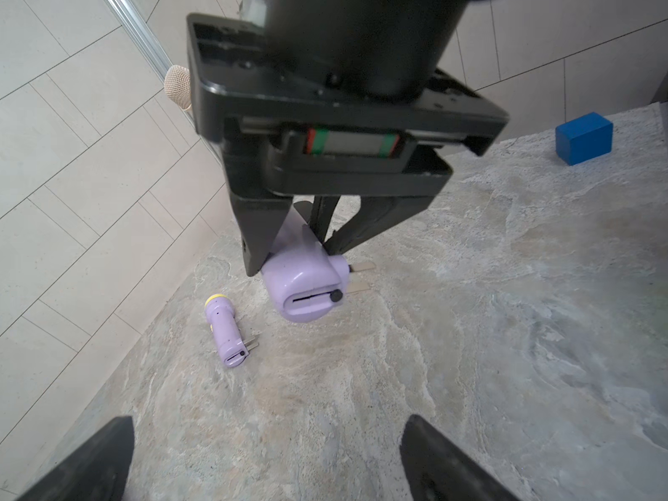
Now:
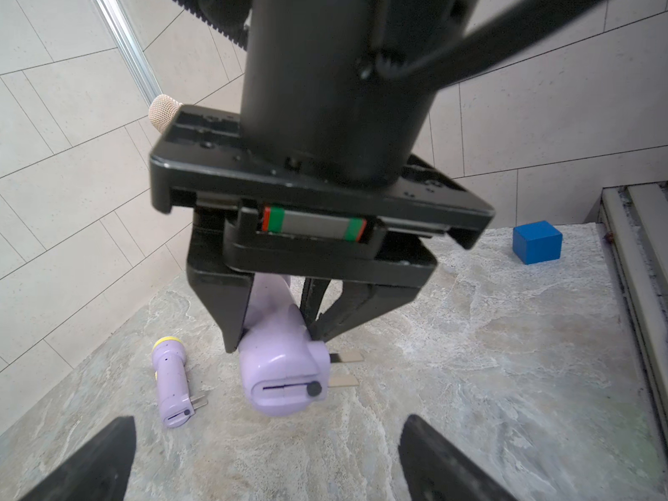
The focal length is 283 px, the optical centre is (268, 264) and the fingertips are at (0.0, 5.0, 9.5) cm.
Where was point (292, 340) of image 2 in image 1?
[315, 257]
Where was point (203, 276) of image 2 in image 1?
[249, 203]
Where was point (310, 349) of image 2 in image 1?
[331, 262]
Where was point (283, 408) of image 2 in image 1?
[311, 315]
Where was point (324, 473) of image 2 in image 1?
[366, 384]
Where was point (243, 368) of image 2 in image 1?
[272, 287]
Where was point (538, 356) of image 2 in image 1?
[578, 256]
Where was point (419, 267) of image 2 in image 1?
[438, 177]
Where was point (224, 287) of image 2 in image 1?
[269, 212]
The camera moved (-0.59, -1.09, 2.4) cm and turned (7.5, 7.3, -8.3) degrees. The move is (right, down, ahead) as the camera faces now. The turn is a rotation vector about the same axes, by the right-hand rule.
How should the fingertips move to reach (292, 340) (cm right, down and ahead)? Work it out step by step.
Same point in image 1: (315, 257)
Lens distortion: small, but non-square pixels can throw off triangulation
Depth ≈ 12.7 cm
Right of the camera ≈ 1.1 cm
Down from the camera ≈ 3.2 cm
Offset = (right, down, depth) - fingertips = (1.1, 3.2, 12.7) - (0.0, 5.0, 9.5) = (1.1, -1.8, 3.2) cm
Would the fingertips close on that exact spot? no
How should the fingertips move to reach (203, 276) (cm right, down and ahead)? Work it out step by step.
Same point in image 1: (249, 203)
Lens distortion: small, but non-square pixels can throw off triangulation
Depth ≈ 9.3 cm
Right of the camera = (x - centre x) * depth / focal length = (203 - 268) * 9.3 / 283 = -2.1 cm
Down from the camera = (y - centre y) * depth / focal length = (276 - 264) * 9.3 / 283 = 0.4 cm
Offset = (right, down, depth) - fingertips = (-2.1, 0.4, 9.3) - (0.0, 5.0, 9.5) = (-2.1, -4.6, -0.2) cm
Would the fingertips close on that exact spot? no
